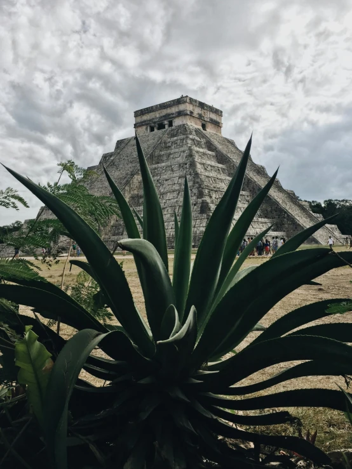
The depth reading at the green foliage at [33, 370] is 2.36 m.
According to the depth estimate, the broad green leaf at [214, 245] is 2.47 m from the camera.
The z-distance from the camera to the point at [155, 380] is 2.42 m.
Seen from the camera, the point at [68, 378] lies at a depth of 2.30 m.
